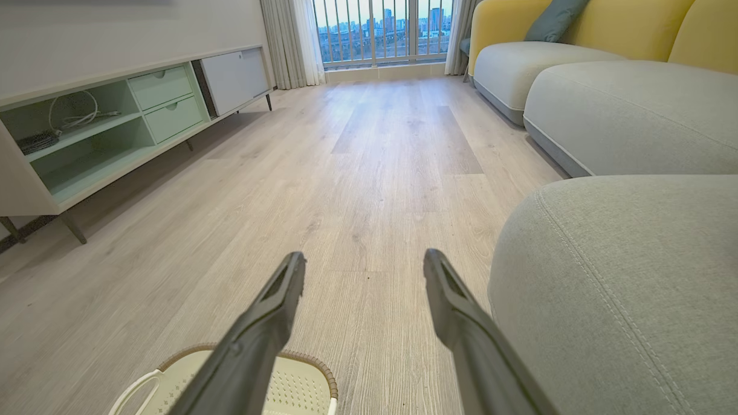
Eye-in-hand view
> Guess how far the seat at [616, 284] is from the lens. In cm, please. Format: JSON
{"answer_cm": 29.9}
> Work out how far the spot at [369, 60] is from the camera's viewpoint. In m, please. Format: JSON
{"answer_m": 3.981}
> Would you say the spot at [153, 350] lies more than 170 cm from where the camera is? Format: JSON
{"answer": false}
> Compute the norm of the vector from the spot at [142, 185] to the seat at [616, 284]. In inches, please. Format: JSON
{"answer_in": 74.5}
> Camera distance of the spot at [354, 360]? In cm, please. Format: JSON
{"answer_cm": 62.3}
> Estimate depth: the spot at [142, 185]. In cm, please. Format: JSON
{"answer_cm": 153.0}
